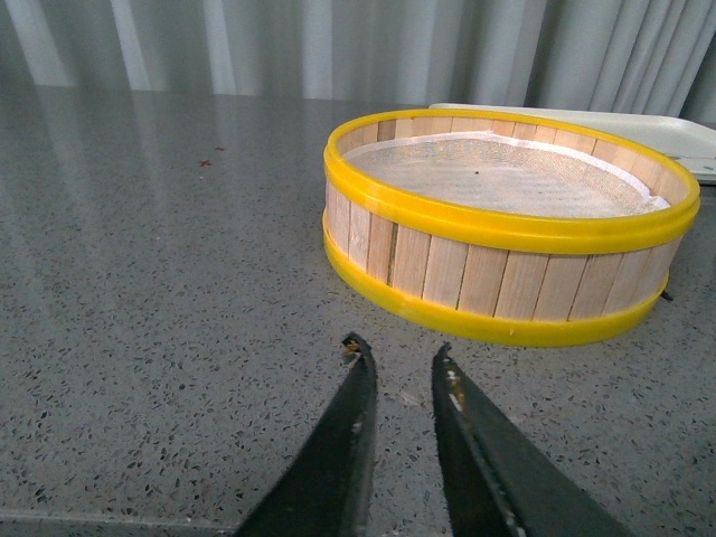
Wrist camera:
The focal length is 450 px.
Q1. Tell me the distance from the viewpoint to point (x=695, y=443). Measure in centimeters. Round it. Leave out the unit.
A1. 17

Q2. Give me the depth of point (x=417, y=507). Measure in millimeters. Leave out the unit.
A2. 146

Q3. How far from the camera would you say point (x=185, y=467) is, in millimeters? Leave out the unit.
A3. 155

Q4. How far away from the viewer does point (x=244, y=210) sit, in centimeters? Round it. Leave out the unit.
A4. 34

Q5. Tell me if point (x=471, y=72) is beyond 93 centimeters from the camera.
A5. Nope

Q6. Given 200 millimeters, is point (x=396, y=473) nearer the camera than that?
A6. Yep

